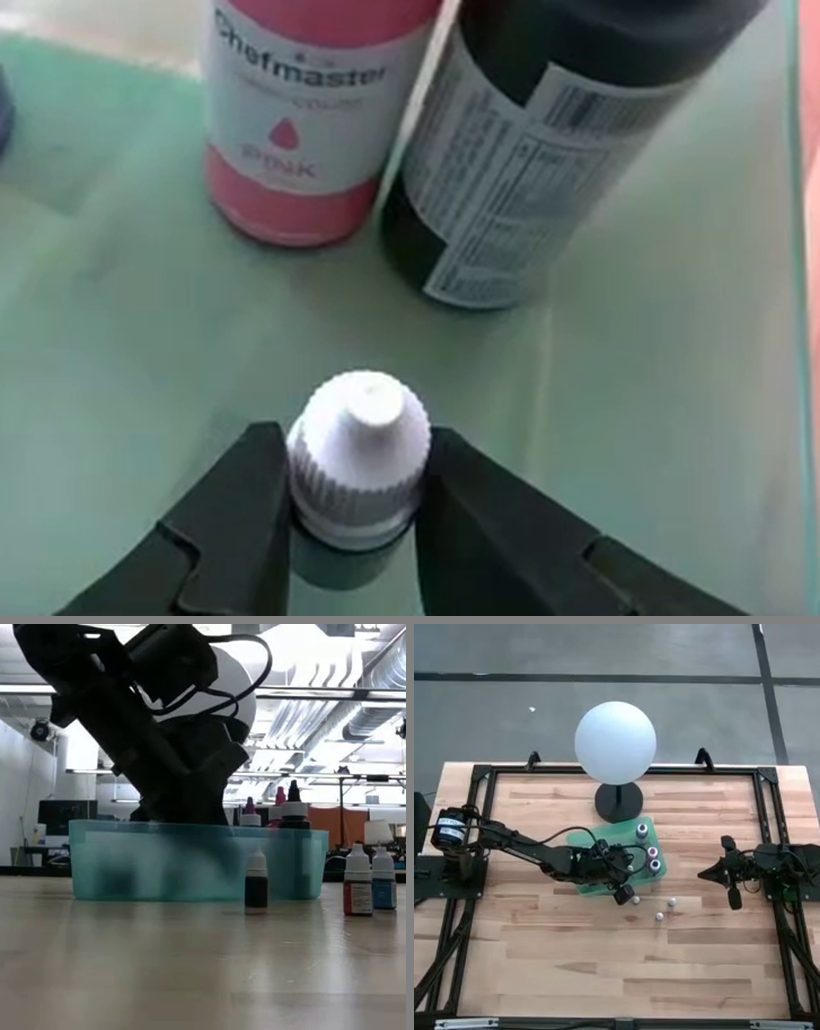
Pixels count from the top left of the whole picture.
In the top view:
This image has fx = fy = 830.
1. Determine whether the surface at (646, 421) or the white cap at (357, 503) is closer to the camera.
The white cap at (357, 503)
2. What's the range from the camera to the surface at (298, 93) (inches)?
4.9in
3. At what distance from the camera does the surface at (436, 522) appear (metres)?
0.097m
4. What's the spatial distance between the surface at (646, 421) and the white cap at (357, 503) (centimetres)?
9.1cm
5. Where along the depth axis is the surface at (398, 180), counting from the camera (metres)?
0.155m
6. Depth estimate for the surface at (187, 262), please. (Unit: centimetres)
16.0cm
